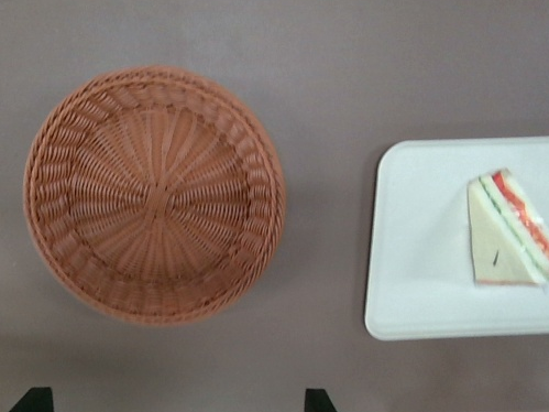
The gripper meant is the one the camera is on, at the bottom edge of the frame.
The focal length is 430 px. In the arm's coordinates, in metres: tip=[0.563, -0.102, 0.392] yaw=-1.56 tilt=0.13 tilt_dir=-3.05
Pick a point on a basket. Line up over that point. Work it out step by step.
Basket: at (154, 193)
Where the gripper would land: (198, 212)
Gap right in the picture: about -0.052 m
Gap up in the picture: about 0.025 m
Picture right, in the arm's axes = (cos(yaw), sin(yaw)) = (cos(-1.56), sin(-1.56)) = (0.011, -1.000)
Picture up, in the arm's axes = (-sin(yaw), cos(yaw)) = (1.000, 0.011)
Move = gap right * picture right + gap up * picture up = -0.052 * (0.011, -1.000) + 0.025 * (1.000, 0.011) = (0.024, 0.052) m
New position = tip + move = (0.563, -0.102) + (0.024, 0.052) = (0.587, -0.050) m
Distance to move = sqrt(0.024^2 + 0.052^2) = 0.057 m
Lined up before moving (within 0.02 m)? 0.057 >= 0.02, so no
